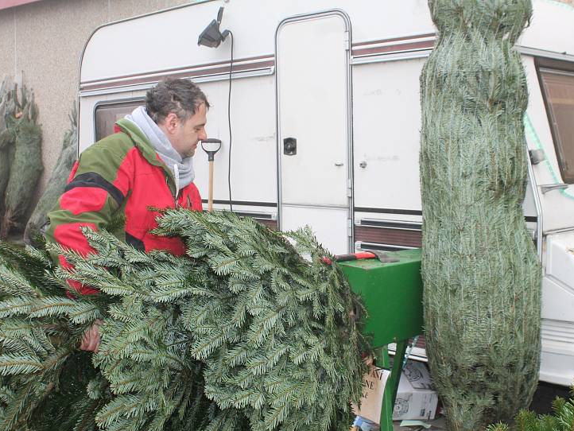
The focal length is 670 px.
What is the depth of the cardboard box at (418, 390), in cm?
424.6
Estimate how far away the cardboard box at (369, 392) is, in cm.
290.0
